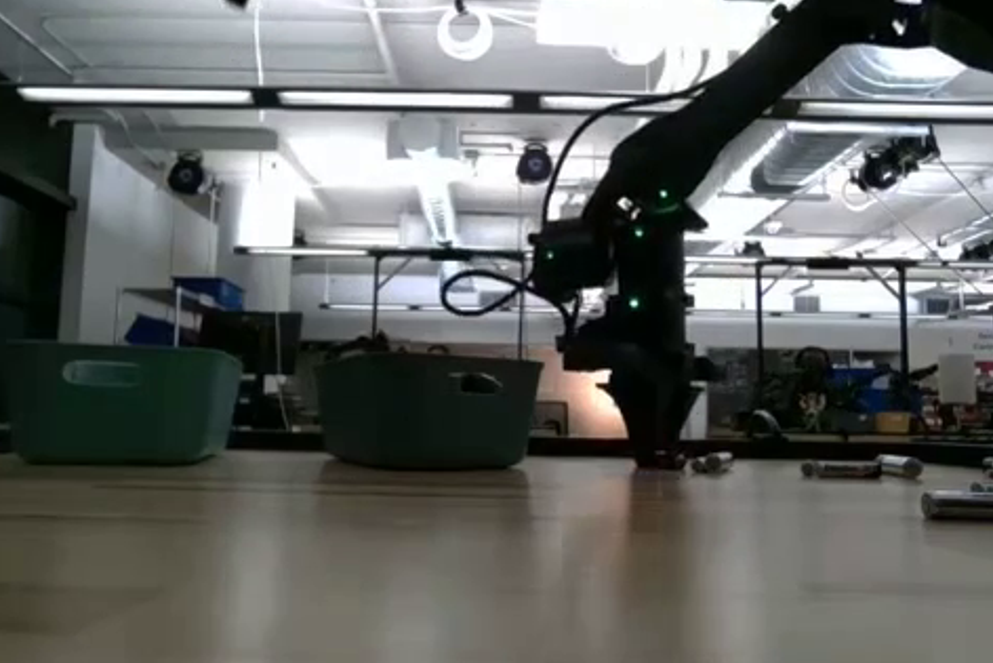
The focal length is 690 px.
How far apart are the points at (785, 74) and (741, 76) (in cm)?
3.2
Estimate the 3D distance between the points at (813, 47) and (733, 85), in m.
0.061
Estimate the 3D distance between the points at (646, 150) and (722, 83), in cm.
7.7
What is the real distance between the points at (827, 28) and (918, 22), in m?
0.060
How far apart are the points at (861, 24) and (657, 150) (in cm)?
18.0
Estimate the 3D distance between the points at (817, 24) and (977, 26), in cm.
10.3
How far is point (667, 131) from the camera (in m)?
0.568
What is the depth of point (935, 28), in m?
0.482
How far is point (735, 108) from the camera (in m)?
0.544
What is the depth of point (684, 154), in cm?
55.7
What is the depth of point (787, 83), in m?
0.544
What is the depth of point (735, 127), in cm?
55.9
